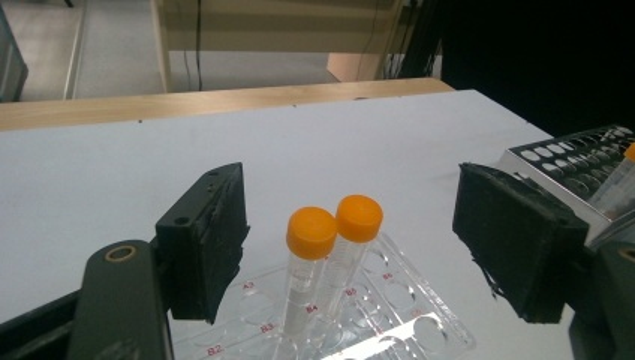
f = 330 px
Q1. Range to the tube at (307, 276) (meters)?
A1. About 0.147 m.

Q2. I'd like the distance from the camera to the metal rack at (575, 161). Answer in meters.
A2. About 0.324 m.

Q3. Guess how far the spot at (560, 125) is from the lens. Answer in meters.
A3. About 1.053 m.

